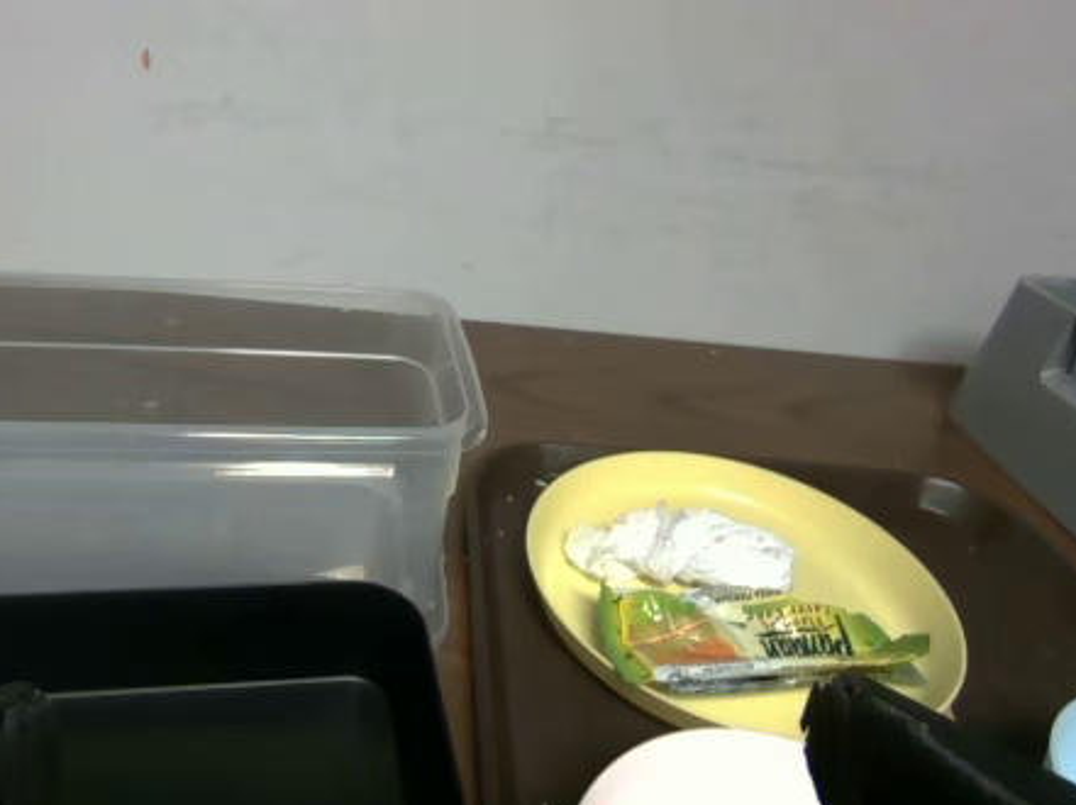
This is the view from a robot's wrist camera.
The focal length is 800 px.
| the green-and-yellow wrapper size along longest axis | 13 cm |
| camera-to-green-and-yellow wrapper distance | 31 cm |
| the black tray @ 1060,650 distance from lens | 35 cm |
